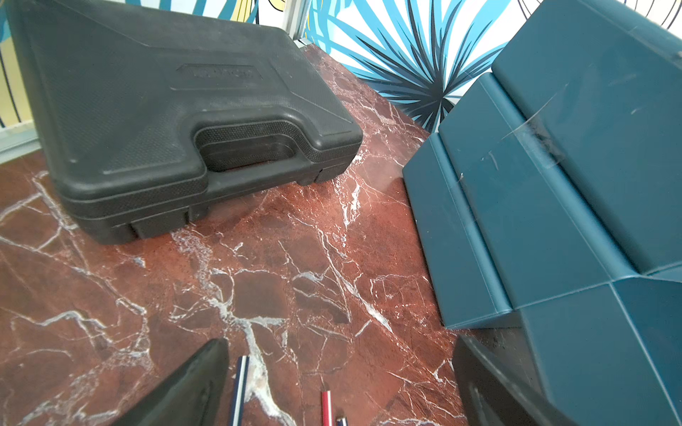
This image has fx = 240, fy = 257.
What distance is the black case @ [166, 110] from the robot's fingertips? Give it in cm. 18.2 cm
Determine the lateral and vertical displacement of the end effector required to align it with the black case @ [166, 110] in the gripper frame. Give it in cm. 12.1 cm to the left, then 7.2 cm up
